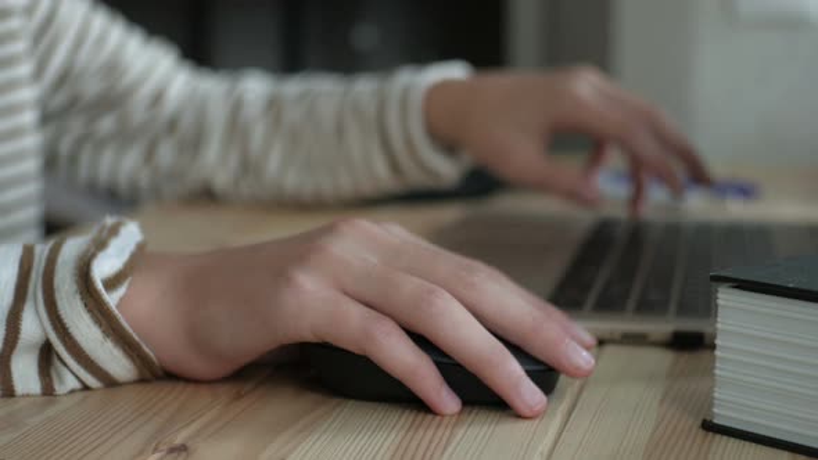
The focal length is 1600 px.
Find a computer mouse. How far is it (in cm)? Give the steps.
Location: (391, 390)
Opposite edges: (311, 365), (558, 378)
Apparent span = √((558 - 311)² + (378 - 365)²) = 247 px
True span ≈ 9.3 cm
Distance from the camera = focal length × true span / apparent span = 1600 × 9.3 / 247 = 60.2 cm
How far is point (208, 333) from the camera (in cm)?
62.0
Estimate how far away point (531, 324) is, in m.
0.598
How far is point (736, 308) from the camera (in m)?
0.558
